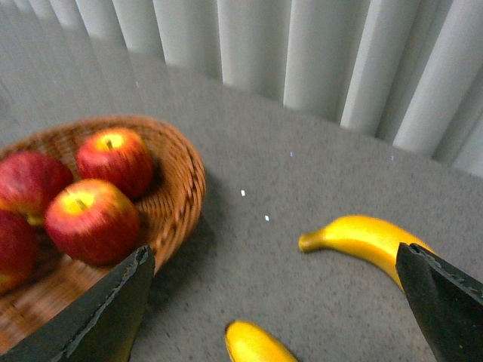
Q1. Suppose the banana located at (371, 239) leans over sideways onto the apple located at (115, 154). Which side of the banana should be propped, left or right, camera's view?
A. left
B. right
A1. A

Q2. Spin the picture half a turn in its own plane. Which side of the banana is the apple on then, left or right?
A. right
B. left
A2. A

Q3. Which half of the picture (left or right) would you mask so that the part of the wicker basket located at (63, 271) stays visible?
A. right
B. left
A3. A

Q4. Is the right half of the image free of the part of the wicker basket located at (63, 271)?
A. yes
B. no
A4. A

